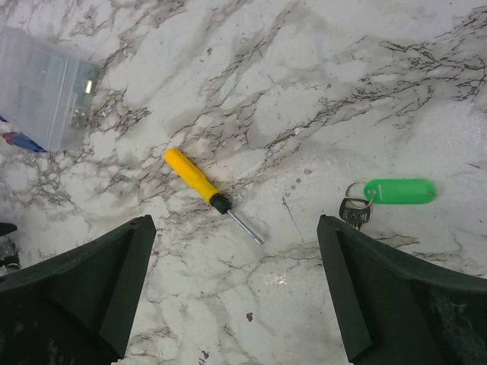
**If the image were mirrored left to right before planning, on which side, left or right, would the green tag at x=388, y=190 appear?**
left

**To drag the green tag at x=388, y=190 away from the yellow screwdriver at x=183, y=166, should I pull it rightward in the picture?**
yes

